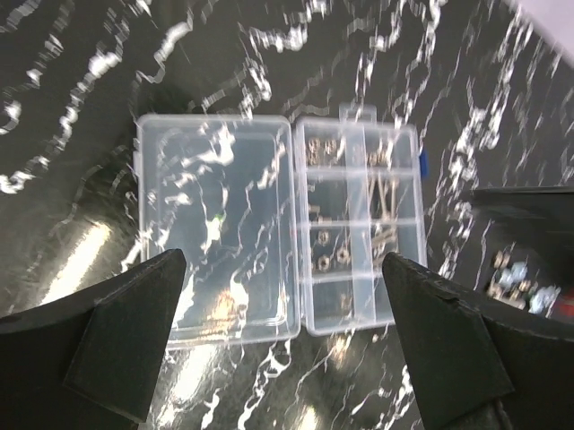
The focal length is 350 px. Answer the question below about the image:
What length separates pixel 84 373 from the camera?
0.077 metres

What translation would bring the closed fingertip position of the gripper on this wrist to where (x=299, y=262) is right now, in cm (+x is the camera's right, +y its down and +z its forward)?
(1.2, 2.3, 18.6)

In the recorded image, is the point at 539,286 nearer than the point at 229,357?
No

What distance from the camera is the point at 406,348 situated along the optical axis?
12.5cm

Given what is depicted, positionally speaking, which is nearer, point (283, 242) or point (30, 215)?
point (30, 215)

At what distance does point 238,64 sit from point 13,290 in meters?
0.278

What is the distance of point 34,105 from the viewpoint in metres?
0.285

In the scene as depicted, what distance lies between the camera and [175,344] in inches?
12.00

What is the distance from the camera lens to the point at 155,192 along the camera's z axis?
0.312m

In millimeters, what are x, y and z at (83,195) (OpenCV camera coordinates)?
(-172, -19, 292)

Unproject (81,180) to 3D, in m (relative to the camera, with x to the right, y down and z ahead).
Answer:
(-0.175, -0.032, 0.293)

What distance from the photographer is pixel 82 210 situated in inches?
11.47

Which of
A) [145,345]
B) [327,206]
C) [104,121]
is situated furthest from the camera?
[327,206]

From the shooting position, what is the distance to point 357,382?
364 mm

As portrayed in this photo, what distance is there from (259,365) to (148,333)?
0.797 feet

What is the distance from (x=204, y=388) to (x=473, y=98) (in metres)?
0.466

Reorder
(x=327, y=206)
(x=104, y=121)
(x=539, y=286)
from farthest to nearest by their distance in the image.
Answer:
(x=539, y=286) → (x=327, y=206) → (x=104, y=121)

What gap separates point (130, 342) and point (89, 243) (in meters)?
0.227

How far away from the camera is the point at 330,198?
36.9cm

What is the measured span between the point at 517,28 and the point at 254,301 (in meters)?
0.524

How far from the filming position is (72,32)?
0.299m

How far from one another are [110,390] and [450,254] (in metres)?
0.408

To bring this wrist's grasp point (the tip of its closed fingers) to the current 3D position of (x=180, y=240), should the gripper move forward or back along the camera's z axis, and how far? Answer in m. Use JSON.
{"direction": "forward", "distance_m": 0.167}

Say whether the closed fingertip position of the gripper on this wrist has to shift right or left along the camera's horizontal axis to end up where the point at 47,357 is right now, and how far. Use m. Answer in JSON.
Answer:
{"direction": "left", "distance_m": 0.043}

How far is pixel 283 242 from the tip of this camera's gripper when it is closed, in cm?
19.9

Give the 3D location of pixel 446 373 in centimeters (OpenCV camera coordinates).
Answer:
(4.3, 4.2, 9.4)
